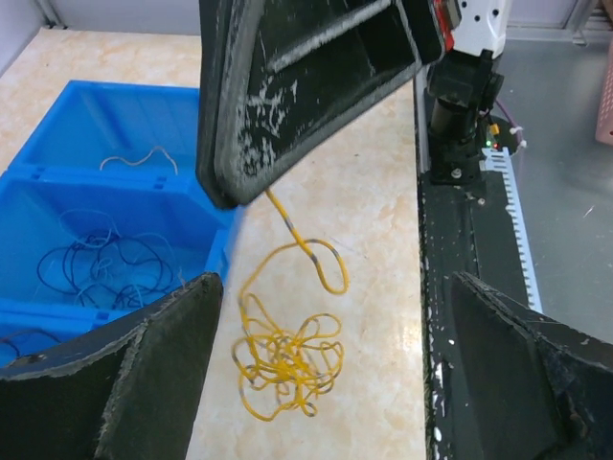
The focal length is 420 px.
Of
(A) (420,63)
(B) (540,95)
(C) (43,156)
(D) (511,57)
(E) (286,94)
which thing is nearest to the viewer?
(E) (286,94)

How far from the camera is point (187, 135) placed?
57.8cm

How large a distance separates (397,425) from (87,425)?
384 mm

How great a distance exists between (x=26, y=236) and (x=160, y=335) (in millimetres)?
457

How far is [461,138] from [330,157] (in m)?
0.185

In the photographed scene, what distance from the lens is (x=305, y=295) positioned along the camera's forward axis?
0.482 meters

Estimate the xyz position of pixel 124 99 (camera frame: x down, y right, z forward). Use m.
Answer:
(-0.167, -0.230, 0.541)

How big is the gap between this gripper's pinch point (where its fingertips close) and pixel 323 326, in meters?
0.323

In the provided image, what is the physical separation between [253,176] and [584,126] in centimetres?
67.6

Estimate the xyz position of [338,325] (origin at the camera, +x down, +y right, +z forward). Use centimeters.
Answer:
(10.6, 3.6, 46.0)

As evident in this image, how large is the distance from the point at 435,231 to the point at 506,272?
0.097 metres

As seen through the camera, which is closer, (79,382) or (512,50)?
(79,382)

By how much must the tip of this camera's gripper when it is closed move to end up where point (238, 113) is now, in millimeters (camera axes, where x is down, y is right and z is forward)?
(-47, -26, -48)

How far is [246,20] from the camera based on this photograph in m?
0.102

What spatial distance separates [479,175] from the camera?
1.817ft

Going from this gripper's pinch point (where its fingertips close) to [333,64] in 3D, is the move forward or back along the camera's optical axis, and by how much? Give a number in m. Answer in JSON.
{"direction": "back", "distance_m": 0.023}

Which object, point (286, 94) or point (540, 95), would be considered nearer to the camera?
point (286, 94)

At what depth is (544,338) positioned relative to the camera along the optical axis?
3.27 inches

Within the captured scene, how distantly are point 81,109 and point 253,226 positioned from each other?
0.266 m

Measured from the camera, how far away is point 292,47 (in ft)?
0.371

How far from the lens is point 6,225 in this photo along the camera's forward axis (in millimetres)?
448

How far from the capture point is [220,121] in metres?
0.102

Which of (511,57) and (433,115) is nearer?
(433,115)

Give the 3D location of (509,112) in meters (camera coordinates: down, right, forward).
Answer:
(-0.184, 0.318, 0.627)

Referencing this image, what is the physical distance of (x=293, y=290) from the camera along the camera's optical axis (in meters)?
0.486

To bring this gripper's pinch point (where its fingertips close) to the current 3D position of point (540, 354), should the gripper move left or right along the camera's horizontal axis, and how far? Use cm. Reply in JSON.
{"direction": "right", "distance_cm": 3.7}

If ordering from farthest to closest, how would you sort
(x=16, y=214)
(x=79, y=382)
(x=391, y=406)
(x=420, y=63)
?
(x=16, y=214) > (x=391, y=406) > (x=420, y=63) > (x=79, y=382)
